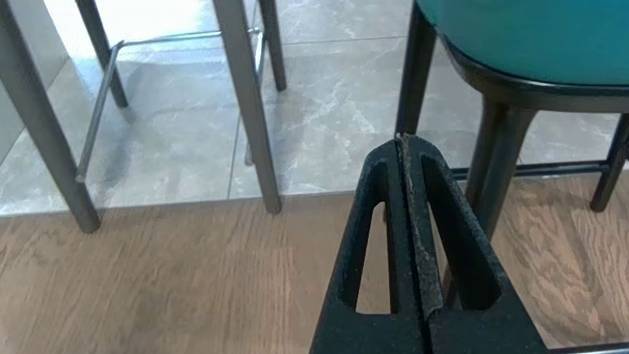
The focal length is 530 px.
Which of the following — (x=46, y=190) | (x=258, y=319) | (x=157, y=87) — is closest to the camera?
(x=258, y=319)

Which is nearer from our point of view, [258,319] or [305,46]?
[258,319]

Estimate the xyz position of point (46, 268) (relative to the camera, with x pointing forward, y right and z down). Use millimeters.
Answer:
(988, -484, 166)

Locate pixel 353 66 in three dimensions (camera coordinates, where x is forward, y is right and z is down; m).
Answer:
(1.409, 0.107, -0.299)

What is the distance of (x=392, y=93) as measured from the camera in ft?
4.294

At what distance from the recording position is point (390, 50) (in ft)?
4.784

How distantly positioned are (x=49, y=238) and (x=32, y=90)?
0.327 meters

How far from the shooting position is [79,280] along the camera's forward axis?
96.0 cm

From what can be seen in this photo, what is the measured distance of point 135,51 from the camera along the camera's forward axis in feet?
5.061

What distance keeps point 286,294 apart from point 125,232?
35.4 centimetres

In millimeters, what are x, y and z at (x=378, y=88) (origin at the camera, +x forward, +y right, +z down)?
(1329, 163, -227)

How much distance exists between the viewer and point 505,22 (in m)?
0.323

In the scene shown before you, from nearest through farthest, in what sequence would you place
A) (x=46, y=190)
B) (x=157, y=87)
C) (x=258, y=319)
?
(x=258, y=319) → (x=46, y=190) → (x=157, y=87)

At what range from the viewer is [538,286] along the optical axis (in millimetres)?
868

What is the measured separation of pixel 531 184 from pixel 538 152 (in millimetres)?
107

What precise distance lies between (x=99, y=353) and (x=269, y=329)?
0.884ft

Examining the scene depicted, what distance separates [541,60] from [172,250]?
0.810 m

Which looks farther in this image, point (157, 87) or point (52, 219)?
point (157, 87)

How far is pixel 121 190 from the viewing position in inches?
44.28

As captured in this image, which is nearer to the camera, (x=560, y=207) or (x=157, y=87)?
(x=560, y=207)

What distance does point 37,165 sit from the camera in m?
1.201

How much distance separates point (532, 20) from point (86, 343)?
0.833m

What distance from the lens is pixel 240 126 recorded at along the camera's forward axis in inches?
49.34
